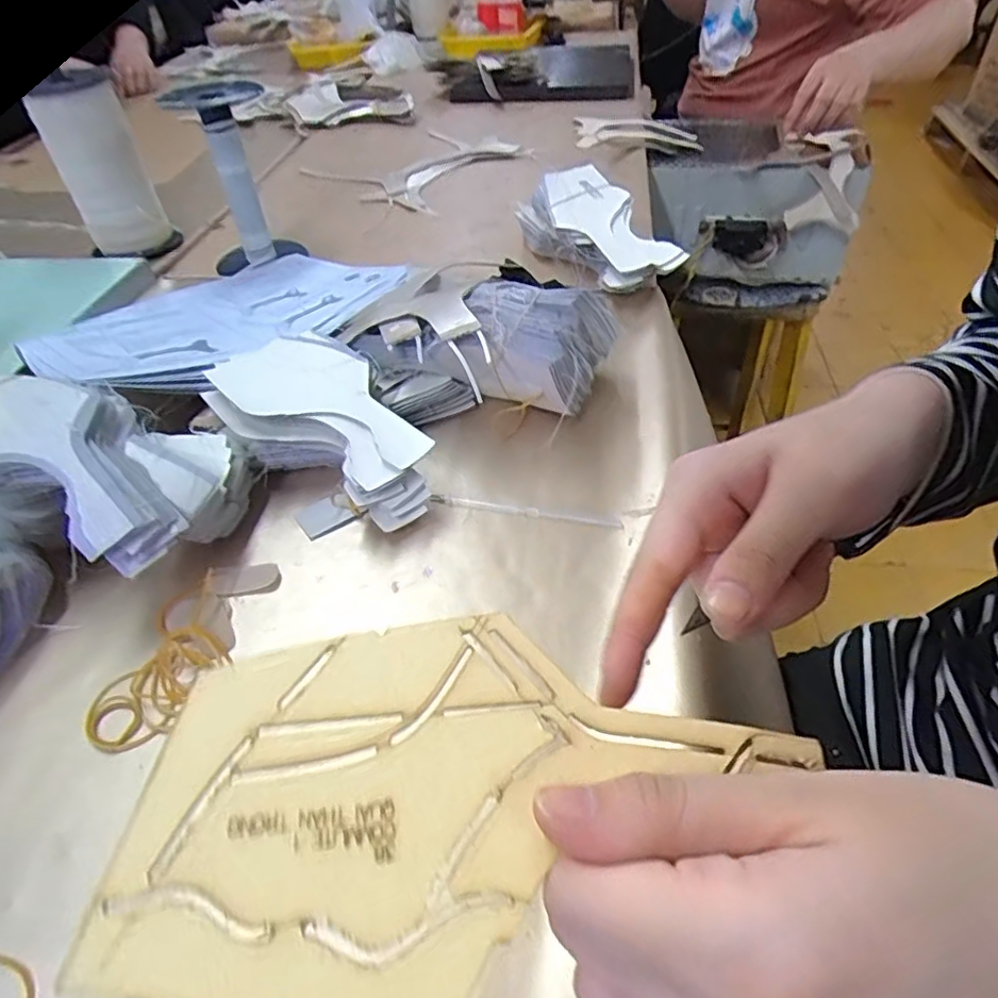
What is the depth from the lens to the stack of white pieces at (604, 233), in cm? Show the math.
Edge pixels: (544, 175), (668, 274)
True span across the view ~ 15.5 cm
Span in the image = sqrt((668 - 544)**2 + (274 - 175)**2) = 159 px
Focal length ~ 640 px
Distance from the camera = focal length * true span / span in the image = 640 * 15.5 / 159 = 62.4 cm
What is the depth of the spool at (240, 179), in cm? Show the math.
Edge pixels: (207, 81), (257, 266)
True span across the view ~ 19.5 cm
Span in the image = sqrt((257 - 207)**2 + (266 - 81)**2) = 192 px
Distance from the camera = focal length * true span / span in the image = 640 * 19.5 / 192 = 65.0 cm
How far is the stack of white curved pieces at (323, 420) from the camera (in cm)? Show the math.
Edge pixels: (205, 372), (428, 498)
True span across the view ~ 17.6 cm
Span in the image = sqrt((428 - 205)**2 + (498 - 372)**2) = 256 px
Distance from the camera = focal length * true span / span in the image = 640 * 17.6 / 256 = 44.0 cm
